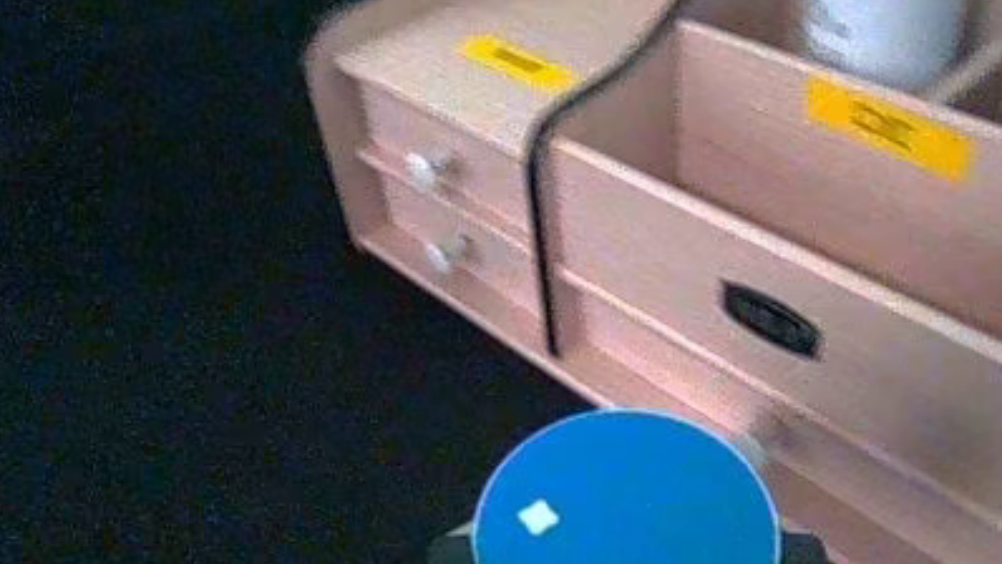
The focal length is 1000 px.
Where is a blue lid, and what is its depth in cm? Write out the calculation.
Position in the image: (628, 545)
Opposite edges: (474, 542), (779, 542)
Apparent span = 779 - 474 = 305 px
Physical span ≈ 4.5 cm
Depth = focal length × physical span / apparent span = 1000 × 4.5 / 305 = 14.8 cm
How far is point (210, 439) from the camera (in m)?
0.33
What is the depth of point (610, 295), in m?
0.30
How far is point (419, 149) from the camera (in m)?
0.34
